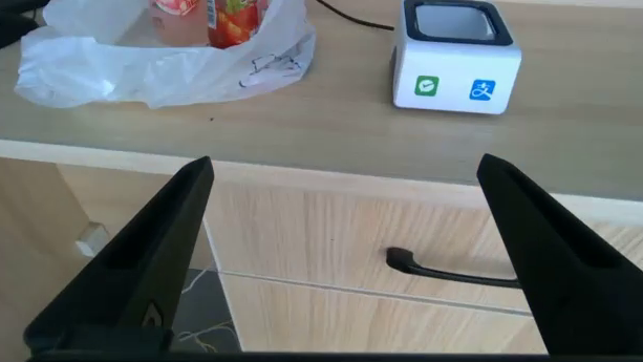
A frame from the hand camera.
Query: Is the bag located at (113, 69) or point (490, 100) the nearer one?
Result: The bag located at (113, 69).
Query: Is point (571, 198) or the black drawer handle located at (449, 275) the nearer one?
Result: Point (571, 198).
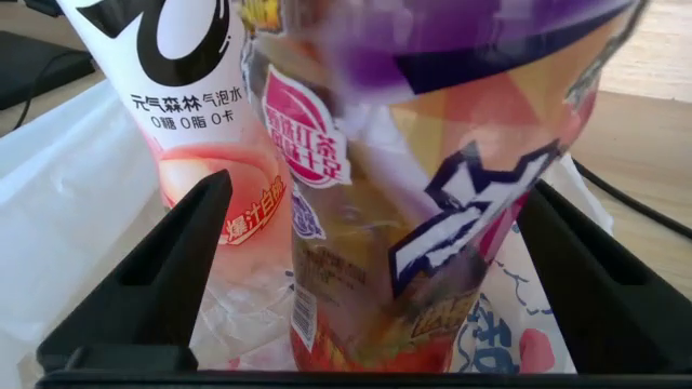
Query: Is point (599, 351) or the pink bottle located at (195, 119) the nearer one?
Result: Point (599, 351).
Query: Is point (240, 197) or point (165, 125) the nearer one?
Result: Point (165, 125).
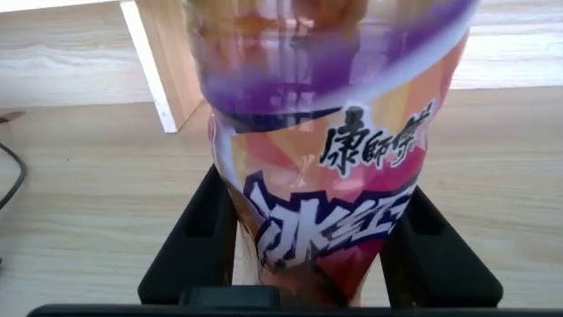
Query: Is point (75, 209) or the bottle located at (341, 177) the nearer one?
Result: The bottle located at (341, 177).
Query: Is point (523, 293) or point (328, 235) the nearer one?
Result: Point (328, 235).
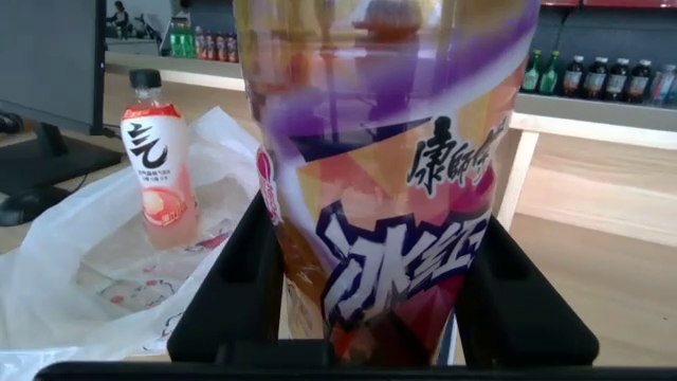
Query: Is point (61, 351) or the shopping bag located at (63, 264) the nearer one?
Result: Point (61, 351).
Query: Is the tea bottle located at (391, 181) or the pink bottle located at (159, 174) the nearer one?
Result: The tea bottle.
